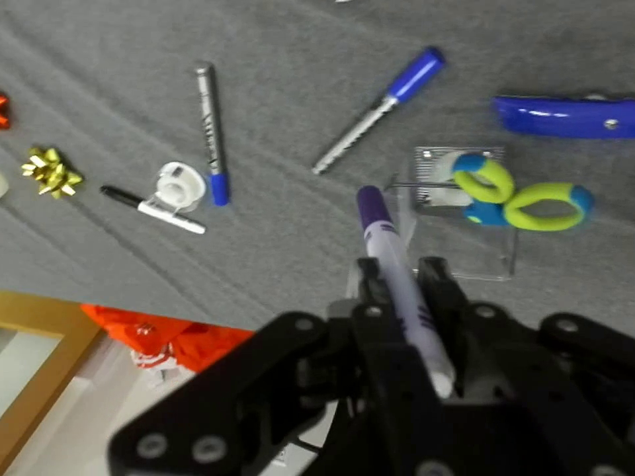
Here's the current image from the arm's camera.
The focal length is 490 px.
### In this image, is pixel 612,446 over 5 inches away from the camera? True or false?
false

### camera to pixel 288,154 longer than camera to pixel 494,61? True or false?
true

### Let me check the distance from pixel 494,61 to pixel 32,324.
~99.1 inches

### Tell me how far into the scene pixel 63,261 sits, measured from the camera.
~31.3 inches

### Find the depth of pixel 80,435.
~79.4 inches

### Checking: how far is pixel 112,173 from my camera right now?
~23.7 inches

